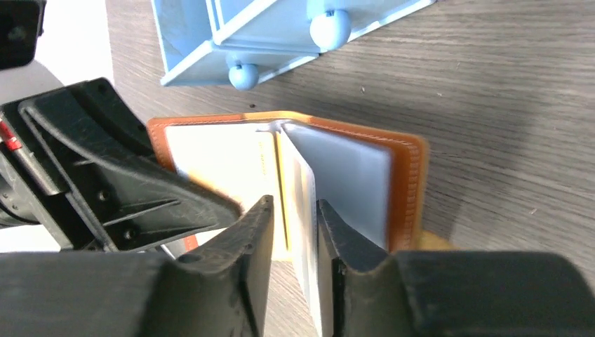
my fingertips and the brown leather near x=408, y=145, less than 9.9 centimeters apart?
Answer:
yes
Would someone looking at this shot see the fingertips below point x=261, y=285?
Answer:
no
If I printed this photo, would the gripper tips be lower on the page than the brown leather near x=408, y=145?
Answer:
yes
